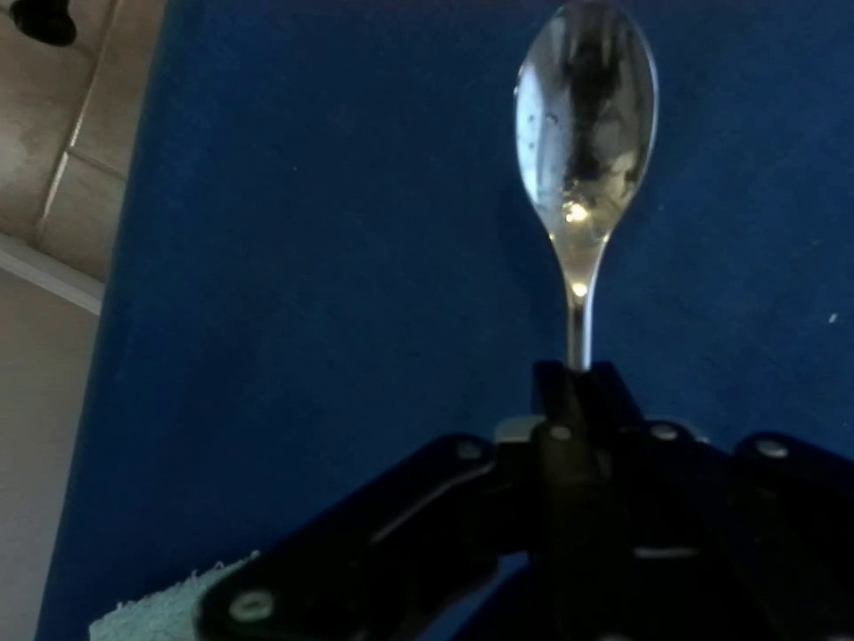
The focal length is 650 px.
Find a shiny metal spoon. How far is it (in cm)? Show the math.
Location: (586, 117)
Endpoints: (523, 184), (641, 184)
Apparent span = 641 - 523 = 118 px
Physical span ≈ 2.8 cm
Distance = focal length * physical span / apparent span = 650 * 2.8 / 118 = 15.4 cm
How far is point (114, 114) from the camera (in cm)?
98.2
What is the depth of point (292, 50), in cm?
18.9
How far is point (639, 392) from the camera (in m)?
0.205
